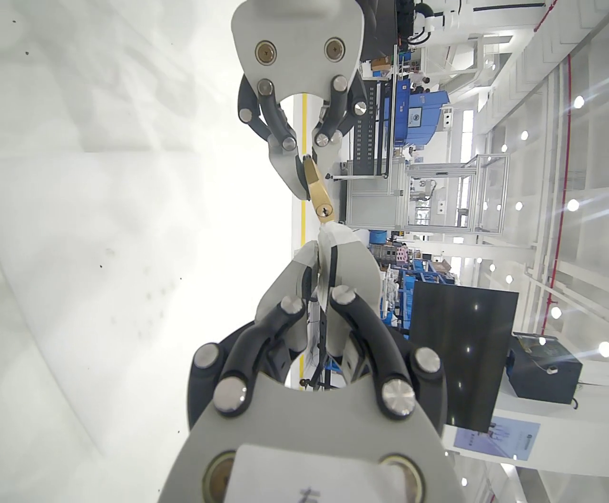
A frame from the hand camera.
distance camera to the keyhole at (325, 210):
15 cm.
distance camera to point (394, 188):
286 cm.
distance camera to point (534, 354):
226 cm.
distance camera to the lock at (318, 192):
15 cm.
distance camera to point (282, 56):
13 cm.
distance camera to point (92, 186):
19 cm.
